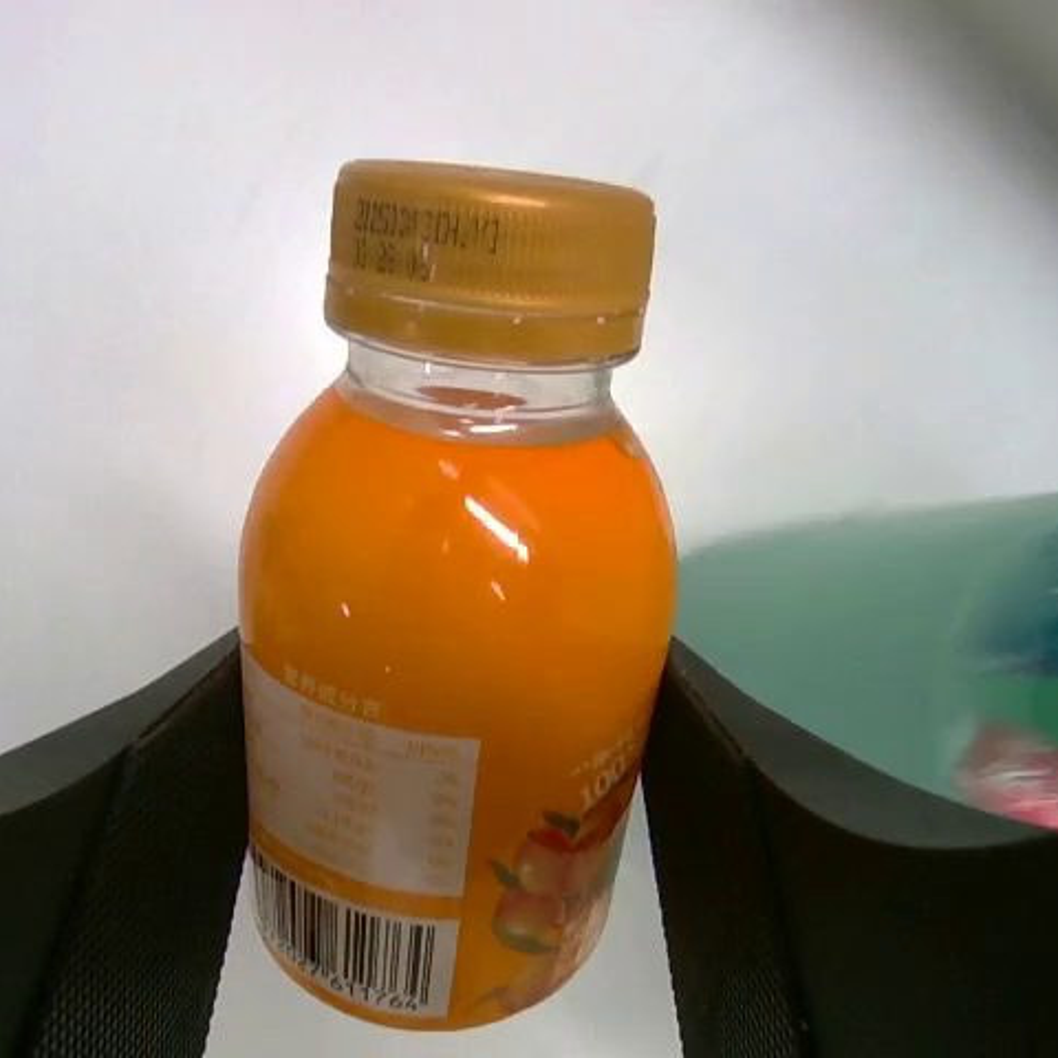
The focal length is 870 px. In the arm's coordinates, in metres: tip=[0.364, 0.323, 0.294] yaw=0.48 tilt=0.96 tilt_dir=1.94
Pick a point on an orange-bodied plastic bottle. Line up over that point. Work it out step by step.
Orange-bodied plastic bottle: at (459, 552)
Spot straight below the gripper: (455, 638)
Offset right in the image ≈ -0.006 m
Offset up in the image ≈ 0.012 m
Image right, in the arm's axes = (cos(yaw), sin(yaw)) = (cos(0.48), sin(0.48)) = (0.887, 0.462)
Image up, in the arm's axes = (-sin(yaw), cos(yaw)) = (-0.462, 0.887)
Move = offset right * image right + offset up * image up = -0.006 * (0.887, 0.462) + 0.012 * (-0.462, 0.887) = (-0.011, 0.008) m
New position = tip + move = (0.364, 0.323) + (-0.011, 0.008) = (0.353, 0.331) m
Length of the move = sqrt((-0.011)^2 + 0.008^2) = 0.014 m
Lined up to begin with (within 0.02 m)? 0.014 < 0.02, so yes
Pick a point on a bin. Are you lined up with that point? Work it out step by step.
Bin: at (845, 640)
Spot straight below the gripper: (455, 638)
Offset right in the image ≈ 0.117 m
Offset up in the image ≈ -0.003 m
Image right, in the arm's axes = (cos(yaw), sin(yaw)) = (cos(0.48), sin(0.48)) = (0.887, 0.462)
Image up, in the arm's axes = (-sin(yaw), cos(yaw)) = (-0.462, 0.887)
Move = offset right * image right + offset up * image up = 0.117 * (0.887, 0.462) + (-0.003) * (-0.462, 0.887) = (0.105, 0.051) m
New position = tip + move = (0.364, 0.323) + (0.105, 0.051) = (0.469, 0.374) m
Length of the move = sqrt(0.105^2 + 0.051^2) = 0.117 m
Lined up (within 0.02 m)? 0.117 >= 0.02, so no
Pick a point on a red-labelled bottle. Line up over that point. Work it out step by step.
Red-labelled bottle: at (1026, 776)
Spot straight below the gripper: (455, 638)
Offset right in the image ≈ 0.257 m
Offset up in the image ≈ -0.064 m
Image right, in the arm's axes = (cos(yaw), sin(yaw)) = (cos(0.48), sin(0.48)) = (0.887, 0.462)
Image up, in the arm's axes = (-sin(yaw), cos(yaw)) = (-0.462, 0.887)
Move = offset right * image right + offset up * image up = 0.257 * (0.887, 0.462) + (-0.064) * (-0.462, 0.887) = (0.258, 0.062) m
New position = tip + move = (0.364, 0.323) + (0.258, 0.062) = (0.622, 0.385) m
Length of the move = sqrt(0.258^2 + 0.062^2) = 0.265 m
Lined up to begin with (within 0.02 m)? 0.265 >= 0.02, so no
